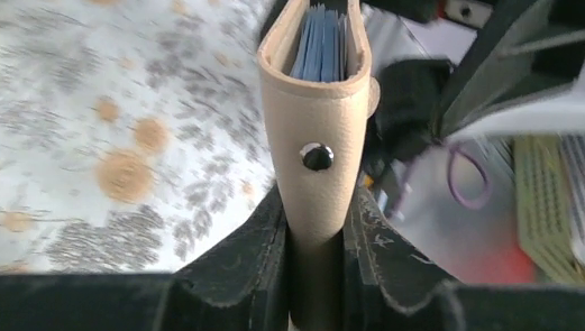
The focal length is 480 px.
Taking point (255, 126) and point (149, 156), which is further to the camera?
point (255, 126)

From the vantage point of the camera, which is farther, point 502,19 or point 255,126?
point 255,126

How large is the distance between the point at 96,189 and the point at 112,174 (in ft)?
0.06

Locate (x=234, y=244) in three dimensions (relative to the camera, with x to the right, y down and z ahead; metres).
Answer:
(-0.011, 0.015, 0.095)

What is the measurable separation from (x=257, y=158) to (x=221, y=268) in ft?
1.26

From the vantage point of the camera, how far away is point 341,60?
0.11 m

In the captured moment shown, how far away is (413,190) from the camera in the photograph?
2.012 ft

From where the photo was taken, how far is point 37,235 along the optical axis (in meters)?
0.32

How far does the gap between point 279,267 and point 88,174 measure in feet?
1.00

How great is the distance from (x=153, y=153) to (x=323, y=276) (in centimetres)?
30.6

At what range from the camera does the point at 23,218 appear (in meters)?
0.32

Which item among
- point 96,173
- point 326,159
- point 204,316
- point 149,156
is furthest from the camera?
point 149,156

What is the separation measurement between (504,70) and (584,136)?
0.69 meters

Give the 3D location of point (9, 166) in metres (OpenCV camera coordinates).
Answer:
(-0.182, 0.000, 0.324)

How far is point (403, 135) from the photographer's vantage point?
0.44 m

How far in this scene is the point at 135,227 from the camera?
0.37 metres

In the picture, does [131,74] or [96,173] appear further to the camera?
[131,74]

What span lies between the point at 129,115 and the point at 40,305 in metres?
0.38

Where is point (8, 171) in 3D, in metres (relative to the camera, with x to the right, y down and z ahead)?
(-0.182, 0.003, 0.323)

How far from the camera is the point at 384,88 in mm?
451

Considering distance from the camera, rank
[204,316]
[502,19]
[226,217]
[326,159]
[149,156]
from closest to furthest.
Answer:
[204,316], [326,159], [502,19], [149,156], [226,217]

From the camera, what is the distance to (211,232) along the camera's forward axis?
40.6 cm

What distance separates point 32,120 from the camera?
342 millimetres
